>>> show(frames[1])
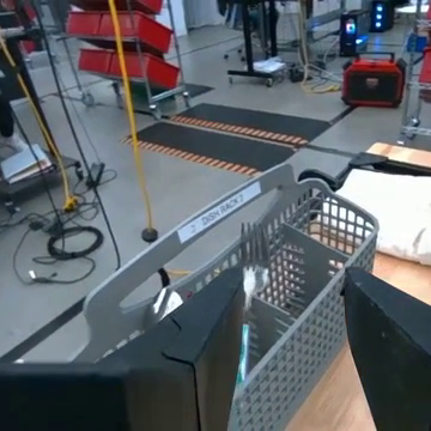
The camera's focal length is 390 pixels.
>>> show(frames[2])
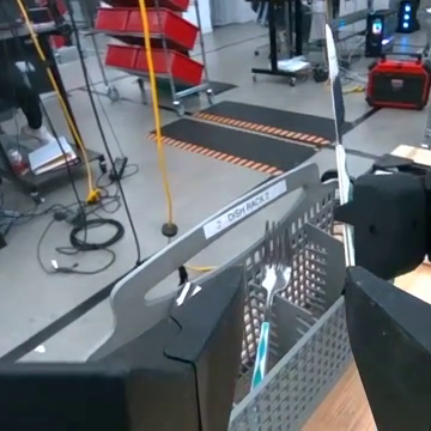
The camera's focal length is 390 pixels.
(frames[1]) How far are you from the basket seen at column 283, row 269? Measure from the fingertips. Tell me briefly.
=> Approximately 335 mm.
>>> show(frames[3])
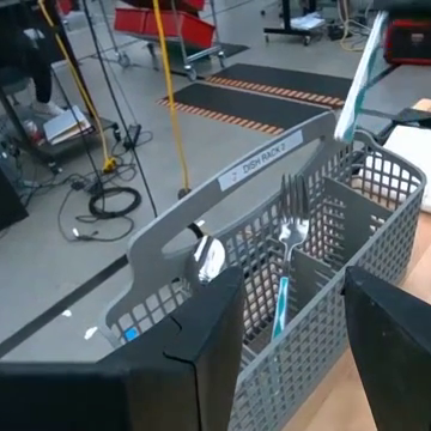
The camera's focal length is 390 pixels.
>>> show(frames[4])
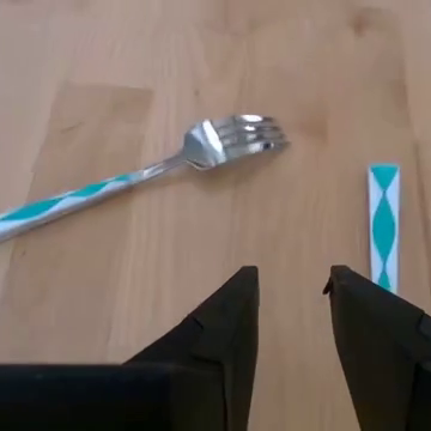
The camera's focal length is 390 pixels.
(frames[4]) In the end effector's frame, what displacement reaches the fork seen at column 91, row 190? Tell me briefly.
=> Move the gripper 87 mm left, 8 mm up and 72 mm forward.
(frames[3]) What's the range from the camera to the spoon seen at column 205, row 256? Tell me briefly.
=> The spoon seen at column 205, row 256 sits about 299 mm away.
